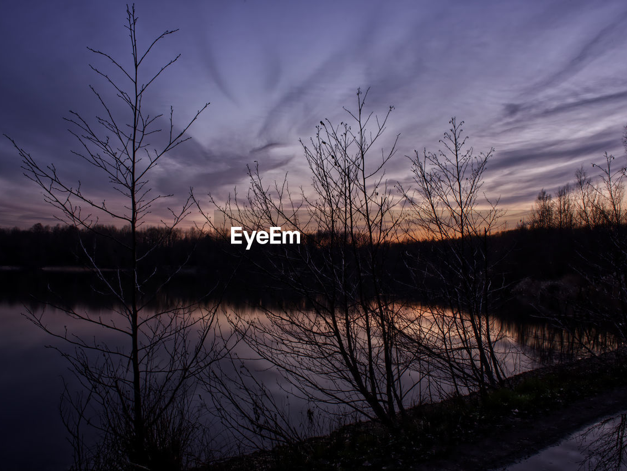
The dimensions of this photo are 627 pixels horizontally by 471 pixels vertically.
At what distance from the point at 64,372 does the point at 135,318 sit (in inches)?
488

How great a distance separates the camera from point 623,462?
13.8ft

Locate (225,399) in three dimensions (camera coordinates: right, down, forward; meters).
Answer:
(-2.31, 4.34, 9.99)

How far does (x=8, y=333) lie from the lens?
18.5 m

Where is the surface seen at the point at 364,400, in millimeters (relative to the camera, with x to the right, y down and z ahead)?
(727, 2356, 5358)

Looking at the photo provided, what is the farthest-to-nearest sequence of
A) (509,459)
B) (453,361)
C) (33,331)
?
(33,331)
(453,361)
(509,459)

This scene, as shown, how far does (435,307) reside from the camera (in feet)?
22.4

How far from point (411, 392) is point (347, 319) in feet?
22.5

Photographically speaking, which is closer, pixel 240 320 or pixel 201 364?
pixel 240 320

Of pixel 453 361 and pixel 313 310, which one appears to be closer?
pixel 313 310

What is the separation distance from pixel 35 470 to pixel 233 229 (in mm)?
7326

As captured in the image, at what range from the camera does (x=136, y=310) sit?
3580mm

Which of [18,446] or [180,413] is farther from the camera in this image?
[18,446]

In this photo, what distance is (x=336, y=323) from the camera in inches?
197

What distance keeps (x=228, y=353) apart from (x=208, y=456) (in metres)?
3.09

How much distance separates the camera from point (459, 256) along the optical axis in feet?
24.5

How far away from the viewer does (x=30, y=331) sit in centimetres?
1941

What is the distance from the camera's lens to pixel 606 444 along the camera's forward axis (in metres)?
4.65

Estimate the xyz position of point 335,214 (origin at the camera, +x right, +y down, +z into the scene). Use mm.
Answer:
(300, -279, 5058)

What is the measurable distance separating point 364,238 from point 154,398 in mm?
3331

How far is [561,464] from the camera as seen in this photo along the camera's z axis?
4204 mm

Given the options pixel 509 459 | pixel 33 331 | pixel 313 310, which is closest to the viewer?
pixel 509 459

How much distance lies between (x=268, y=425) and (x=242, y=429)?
4251mm
